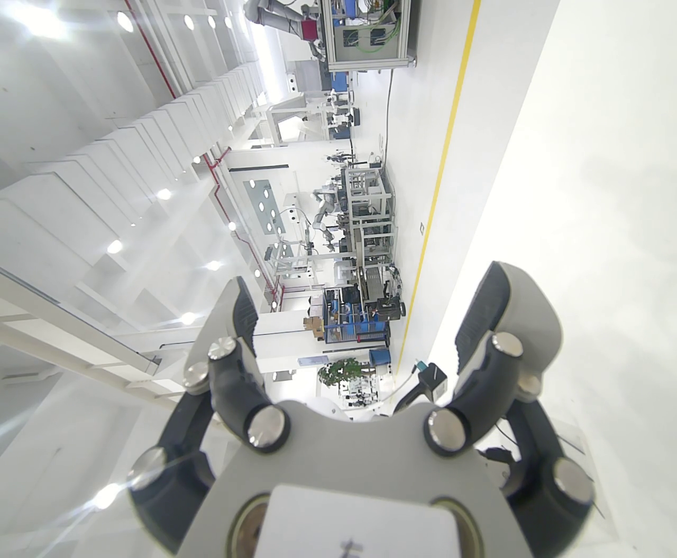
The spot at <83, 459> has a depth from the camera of 287.6cm.
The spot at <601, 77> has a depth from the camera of 20.5cm.
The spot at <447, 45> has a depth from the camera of 189.6cm.
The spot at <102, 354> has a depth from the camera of 274.0cm.
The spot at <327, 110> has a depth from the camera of 667.7cm.
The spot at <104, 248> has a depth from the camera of 254.2cm.
